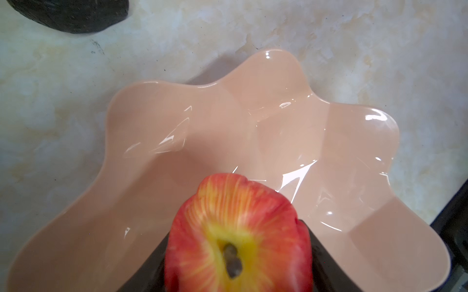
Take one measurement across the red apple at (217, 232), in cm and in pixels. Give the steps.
Physical span ≈ 5.5 cm
Endpoints: (169, 232), (308, 232)
Span in pixels = 308 - 169 = 139 px
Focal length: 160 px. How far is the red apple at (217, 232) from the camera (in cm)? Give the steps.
Depth = focal length × physical span / span in pixels = 160 × 5.5 / 139 = 6.3 cm
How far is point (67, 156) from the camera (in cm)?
14.4
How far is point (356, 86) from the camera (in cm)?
19.9
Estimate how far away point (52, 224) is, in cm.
8.5
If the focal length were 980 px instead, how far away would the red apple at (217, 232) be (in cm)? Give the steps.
Depth = focal length × physical span / span in pixels = 980 × 5.5 / 139 = 38.8 cm
